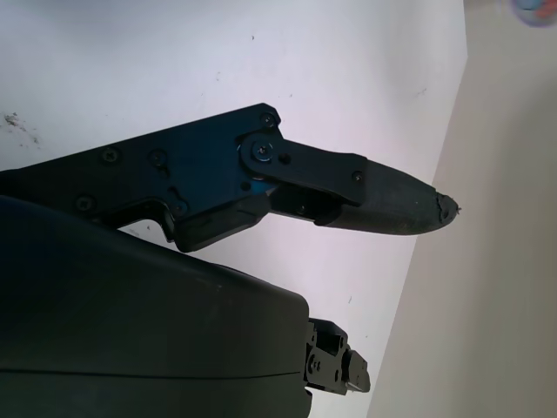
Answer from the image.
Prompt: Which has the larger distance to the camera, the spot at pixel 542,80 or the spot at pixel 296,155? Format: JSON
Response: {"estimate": "spot at pixel 542,80"}

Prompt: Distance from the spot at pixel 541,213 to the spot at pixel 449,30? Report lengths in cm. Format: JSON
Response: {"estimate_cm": 38.0}

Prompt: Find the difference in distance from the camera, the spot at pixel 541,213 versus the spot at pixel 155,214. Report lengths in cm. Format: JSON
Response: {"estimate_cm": 55.8}

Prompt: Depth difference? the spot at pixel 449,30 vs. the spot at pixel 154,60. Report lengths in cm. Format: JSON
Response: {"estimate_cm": 42.5}

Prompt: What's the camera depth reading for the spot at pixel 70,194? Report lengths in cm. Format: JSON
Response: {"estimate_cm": 6.7}

